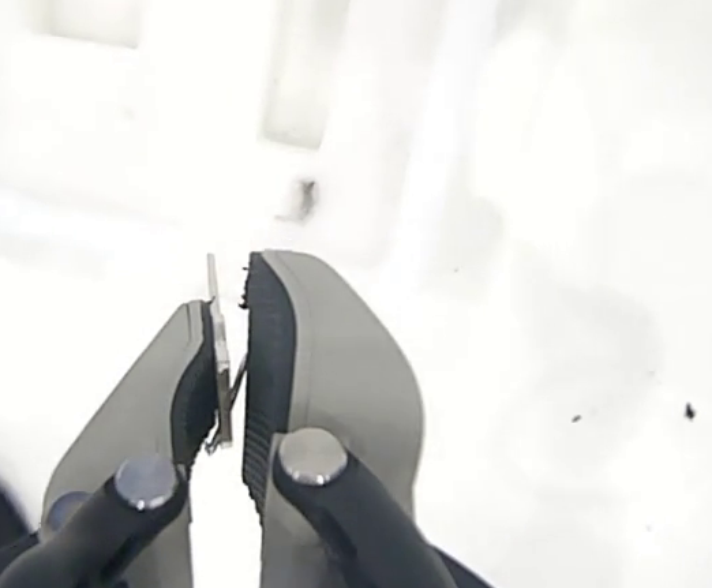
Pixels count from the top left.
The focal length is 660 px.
**Camera-to-thin silver key at <220, 356> range?**
approx. 114 mm

**What's the range from the camera to the point at <165, 92>?**
approx. 232 mm

**Taking 100 mm as the threshold, is the point at <630, 403> beyond it from the camera?**
yes

**Tell me the distance from the viewpoint to the point at <673, 276>.**
approx. 267 mm

**Tell me the distance from the viewpoint to the point at <160, 157>.**
approx. 239 mm

**What's the depth of the point at <471, 124> in this frame?**
approx. 255 mm

